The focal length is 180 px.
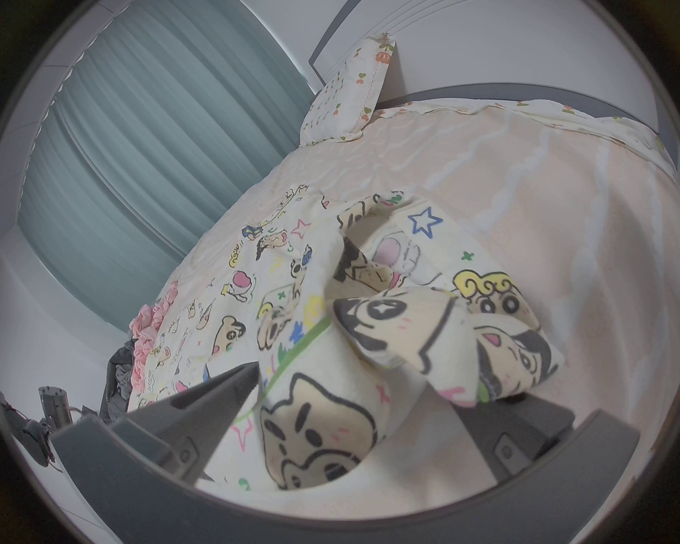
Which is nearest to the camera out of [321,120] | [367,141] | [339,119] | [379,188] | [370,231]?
[370,231]

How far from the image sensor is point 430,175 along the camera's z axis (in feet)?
0.57

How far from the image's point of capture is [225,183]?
1180 millimetres

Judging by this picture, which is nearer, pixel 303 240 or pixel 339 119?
pixel 303 240

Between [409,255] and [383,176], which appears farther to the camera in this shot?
[383,176]

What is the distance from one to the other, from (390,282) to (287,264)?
0.11m

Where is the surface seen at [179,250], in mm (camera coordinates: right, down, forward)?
(-1401, -188, 1277)

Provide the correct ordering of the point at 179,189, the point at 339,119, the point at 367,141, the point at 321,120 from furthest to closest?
1. the point at 179,189
2. the point at 321,120
3. the point at 339,119
4. the point at 367,141

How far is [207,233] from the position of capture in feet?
3.49

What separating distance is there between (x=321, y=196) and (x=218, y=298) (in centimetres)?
22.0

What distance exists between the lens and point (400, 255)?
121 millimetres

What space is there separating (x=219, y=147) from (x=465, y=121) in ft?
4.93

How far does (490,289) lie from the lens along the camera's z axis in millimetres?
78

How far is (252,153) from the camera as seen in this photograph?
3.768ft

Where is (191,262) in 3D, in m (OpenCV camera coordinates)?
(-0.702, -0.048, 0.721)

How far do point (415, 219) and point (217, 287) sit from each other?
30.2 centimetres

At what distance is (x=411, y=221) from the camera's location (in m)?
0.13

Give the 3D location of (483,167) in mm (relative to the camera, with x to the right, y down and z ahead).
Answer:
(143, -104, 136)

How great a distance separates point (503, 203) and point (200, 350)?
36.0 centimetres

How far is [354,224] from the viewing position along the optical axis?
0.14 m

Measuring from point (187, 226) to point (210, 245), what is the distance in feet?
3.09

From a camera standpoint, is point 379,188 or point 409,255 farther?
point 379,188

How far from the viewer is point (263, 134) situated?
1.10 m
